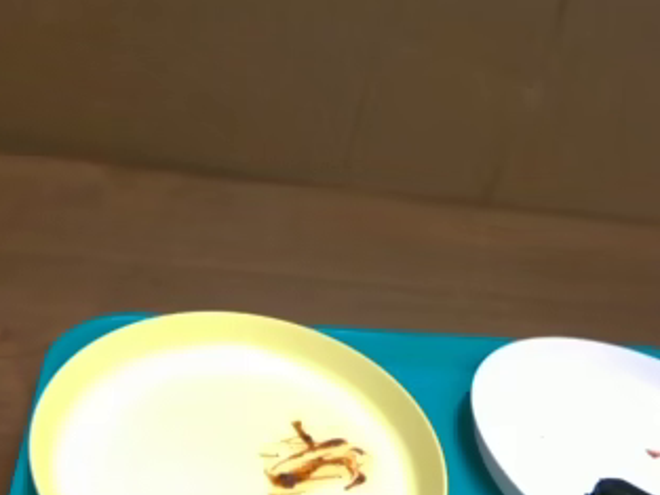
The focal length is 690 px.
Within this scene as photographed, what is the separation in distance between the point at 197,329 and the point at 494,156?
38.5 centimetres

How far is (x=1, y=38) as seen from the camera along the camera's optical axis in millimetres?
532

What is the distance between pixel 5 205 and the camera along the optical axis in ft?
1.610

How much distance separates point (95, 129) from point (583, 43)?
1.387 feet

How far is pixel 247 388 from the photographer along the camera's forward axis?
0.356 meters

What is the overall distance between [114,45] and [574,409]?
17.00 inches

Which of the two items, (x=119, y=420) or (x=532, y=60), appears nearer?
(x=119, y=420)

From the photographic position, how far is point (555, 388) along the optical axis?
411 mm

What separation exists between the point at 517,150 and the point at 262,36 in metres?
0.257

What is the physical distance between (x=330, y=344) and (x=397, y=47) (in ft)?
1.014

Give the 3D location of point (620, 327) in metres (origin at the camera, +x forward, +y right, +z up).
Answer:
(0.517, 0.207, -0.058)

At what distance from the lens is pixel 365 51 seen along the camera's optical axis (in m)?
0.584

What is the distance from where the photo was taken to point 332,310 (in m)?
0.457

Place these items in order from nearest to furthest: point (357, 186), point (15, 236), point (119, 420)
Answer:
point (119, 420) < point (15, 236) < point (357, 186)

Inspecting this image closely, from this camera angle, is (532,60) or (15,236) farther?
(532,60)

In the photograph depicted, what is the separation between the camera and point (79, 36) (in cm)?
54.2

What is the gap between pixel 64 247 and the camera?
1.500 feet

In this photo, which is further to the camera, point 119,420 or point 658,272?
point 658,272

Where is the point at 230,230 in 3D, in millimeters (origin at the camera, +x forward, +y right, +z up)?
(529, -78, 13)

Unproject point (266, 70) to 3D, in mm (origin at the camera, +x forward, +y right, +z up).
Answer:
(579, -55, 149)

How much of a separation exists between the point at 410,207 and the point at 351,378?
29.6cm

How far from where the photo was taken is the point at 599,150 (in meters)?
0.667

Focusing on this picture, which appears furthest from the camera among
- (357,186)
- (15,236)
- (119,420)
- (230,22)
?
(357,186)
